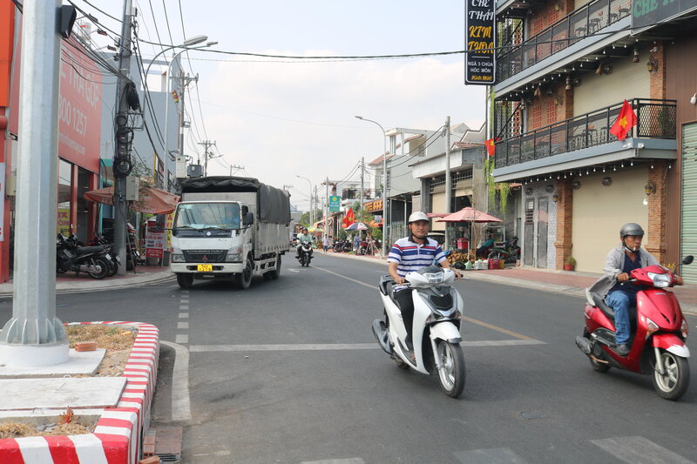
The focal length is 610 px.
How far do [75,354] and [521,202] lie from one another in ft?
86.2

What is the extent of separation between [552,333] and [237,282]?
30.2 ft

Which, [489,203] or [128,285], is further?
[489,203]

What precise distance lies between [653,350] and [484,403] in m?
1.74

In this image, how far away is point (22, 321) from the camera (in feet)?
17.4

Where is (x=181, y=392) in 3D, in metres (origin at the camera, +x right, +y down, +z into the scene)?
(-1.55, 1.49, 5.64)

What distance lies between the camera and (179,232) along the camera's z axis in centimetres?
1493

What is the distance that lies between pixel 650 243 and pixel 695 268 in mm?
1463

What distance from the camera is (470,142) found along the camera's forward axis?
4238cm

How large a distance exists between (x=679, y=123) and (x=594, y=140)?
9.33ft

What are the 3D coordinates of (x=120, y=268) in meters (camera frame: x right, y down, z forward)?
(-6.85, 1.10, 18.28)

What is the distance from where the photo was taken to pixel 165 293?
14.0 meters

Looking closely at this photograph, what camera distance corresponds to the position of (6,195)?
50.0ft

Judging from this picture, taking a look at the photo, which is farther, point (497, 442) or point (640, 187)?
point (640, 187)

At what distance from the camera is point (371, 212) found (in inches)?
2142

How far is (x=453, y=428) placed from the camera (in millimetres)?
4617

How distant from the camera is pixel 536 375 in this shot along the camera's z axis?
6.38 metres

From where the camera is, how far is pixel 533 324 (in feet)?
32.9

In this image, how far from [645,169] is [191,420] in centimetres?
1834

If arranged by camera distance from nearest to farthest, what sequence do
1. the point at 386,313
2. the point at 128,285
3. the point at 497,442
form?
the point at 497,442
the point at 386,313
the point at 128,285

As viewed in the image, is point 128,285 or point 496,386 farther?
point 128,285

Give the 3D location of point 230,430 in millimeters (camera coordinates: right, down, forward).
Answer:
(-894, 1505, 4605)

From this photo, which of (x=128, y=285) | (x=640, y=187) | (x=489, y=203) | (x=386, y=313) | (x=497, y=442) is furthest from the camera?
(x=489, y=203)
